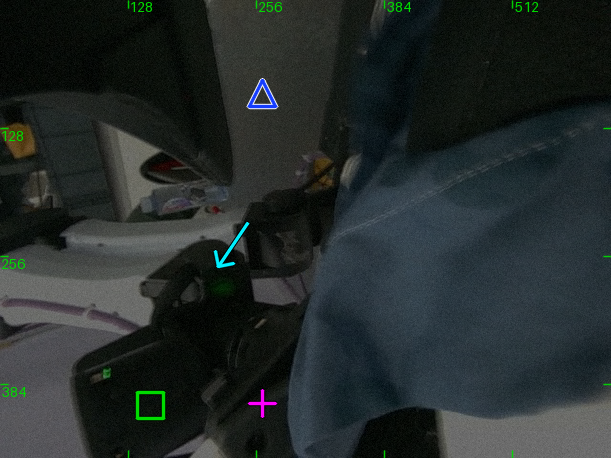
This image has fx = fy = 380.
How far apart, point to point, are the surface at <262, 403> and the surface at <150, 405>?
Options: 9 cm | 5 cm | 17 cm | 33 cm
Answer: 9 cm
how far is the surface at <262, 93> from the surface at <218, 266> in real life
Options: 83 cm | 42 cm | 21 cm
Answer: 42 cm
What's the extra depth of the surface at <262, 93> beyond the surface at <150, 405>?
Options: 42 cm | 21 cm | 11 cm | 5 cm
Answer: 42 cm
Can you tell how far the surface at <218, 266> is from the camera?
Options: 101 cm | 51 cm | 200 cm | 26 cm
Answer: 26 cm
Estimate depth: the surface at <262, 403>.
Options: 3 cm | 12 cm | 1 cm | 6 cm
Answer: 12 cm
